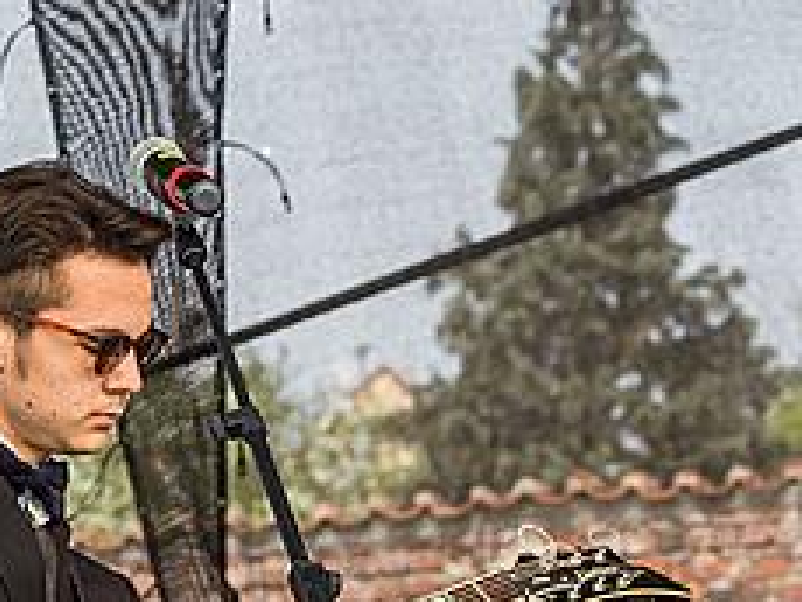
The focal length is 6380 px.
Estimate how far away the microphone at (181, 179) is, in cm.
569.0
